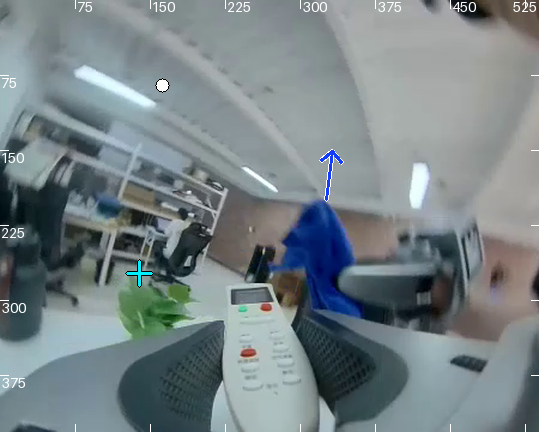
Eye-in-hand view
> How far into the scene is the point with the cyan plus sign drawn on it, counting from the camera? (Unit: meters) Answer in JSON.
{"value_m": 2.34}
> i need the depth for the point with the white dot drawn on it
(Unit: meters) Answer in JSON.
{"value_m": 2.22}
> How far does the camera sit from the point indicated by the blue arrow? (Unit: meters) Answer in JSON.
{"value_m": 3.01}
